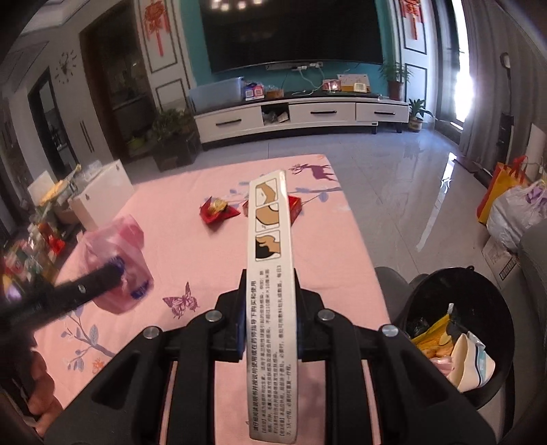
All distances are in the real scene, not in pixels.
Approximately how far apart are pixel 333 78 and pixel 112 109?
115.08 inches

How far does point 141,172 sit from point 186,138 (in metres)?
0.765

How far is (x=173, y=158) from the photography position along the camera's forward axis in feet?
5.588

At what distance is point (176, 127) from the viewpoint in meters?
1.799

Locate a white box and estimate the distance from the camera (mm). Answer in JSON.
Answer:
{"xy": [272, 274], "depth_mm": 85}

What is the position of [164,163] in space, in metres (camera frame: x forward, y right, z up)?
(1.734, -1.001, 0.547)

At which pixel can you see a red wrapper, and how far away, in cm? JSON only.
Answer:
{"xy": [217, 210], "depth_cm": 37.5}

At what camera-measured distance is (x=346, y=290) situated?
0.253m

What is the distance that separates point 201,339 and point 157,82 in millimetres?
2510

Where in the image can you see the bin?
(458,335)

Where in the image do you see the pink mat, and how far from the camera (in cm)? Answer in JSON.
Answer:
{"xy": [191, 219], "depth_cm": 41.0}

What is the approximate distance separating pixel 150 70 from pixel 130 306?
249.2 cm

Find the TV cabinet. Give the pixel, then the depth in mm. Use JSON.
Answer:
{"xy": [301, 116], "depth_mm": 1707}

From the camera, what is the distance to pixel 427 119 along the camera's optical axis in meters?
1.803

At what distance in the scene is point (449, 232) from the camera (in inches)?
30.68

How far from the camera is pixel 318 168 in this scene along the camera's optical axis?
493mm

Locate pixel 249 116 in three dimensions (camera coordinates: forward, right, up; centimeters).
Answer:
(170.1, -20.0, 94.3)

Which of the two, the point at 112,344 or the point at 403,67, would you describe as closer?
the point at 112,344

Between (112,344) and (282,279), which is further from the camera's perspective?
(112,344)

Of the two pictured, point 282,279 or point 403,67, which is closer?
point 282,279

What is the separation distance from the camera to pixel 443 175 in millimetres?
1151

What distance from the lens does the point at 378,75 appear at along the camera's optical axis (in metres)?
1.582
